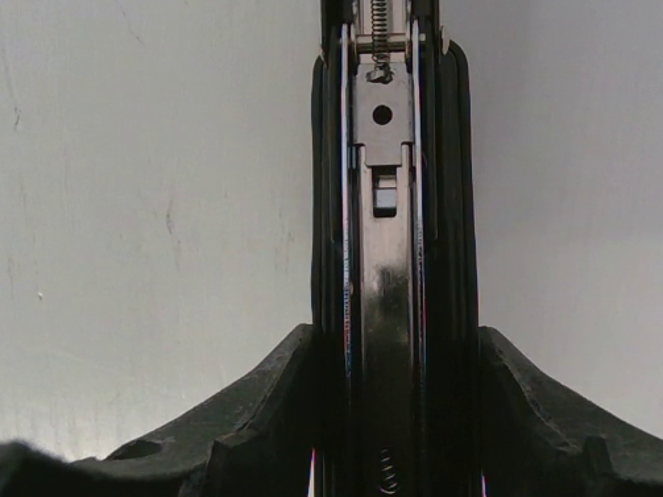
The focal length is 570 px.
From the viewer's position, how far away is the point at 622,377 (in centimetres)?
17.6

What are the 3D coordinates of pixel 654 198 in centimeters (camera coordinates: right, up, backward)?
(9.9, 1.6, -16.3)

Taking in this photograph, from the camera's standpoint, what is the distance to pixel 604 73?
0.156 metres

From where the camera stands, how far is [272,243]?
0.174 m

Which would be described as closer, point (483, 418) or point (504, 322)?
point (483, 418)

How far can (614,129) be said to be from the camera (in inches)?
6.27

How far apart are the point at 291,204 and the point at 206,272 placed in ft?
0.110

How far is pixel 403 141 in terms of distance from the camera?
0.402 feet

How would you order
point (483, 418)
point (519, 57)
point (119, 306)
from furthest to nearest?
1. point (119, 306)
2. point (519, 57)
3. point (483, 418)

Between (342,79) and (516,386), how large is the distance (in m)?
0.074

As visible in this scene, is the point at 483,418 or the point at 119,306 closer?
the point at 483,418

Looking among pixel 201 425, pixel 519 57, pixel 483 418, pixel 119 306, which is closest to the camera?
pixel 201 425

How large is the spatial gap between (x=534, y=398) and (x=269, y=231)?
10.2 centimetres

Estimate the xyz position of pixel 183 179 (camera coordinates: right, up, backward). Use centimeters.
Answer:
(-4.2, 2.0, -17.1)

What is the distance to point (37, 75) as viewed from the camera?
168mm

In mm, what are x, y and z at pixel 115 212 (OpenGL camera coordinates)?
(-62, 10, -175)

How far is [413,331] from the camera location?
118 mm

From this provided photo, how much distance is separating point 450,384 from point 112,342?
0.113 meters

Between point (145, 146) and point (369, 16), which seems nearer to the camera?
point (369, 16)

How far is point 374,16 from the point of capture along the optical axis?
125mm

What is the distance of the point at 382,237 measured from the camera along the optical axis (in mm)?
121

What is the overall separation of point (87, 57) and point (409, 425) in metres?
0.131

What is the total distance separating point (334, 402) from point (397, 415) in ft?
0.046
